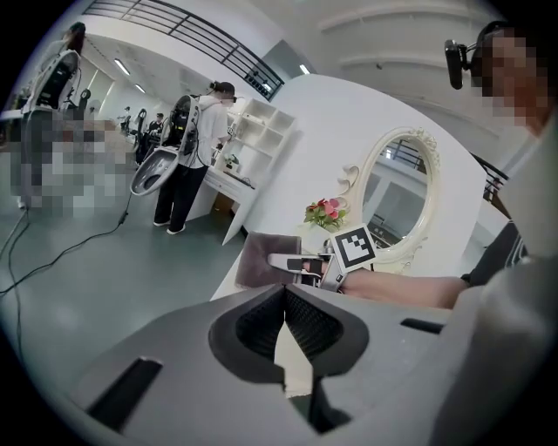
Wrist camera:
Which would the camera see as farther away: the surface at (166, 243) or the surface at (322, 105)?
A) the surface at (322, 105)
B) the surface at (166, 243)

A

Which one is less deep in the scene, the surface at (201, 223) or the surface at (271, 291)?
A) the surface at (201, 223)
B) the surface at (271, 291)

B

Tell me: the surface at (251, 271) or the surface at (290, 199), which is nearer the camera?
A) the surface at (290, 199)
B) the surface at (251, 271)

B

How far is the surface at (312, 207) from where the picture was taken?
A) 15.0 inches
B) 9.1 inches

A

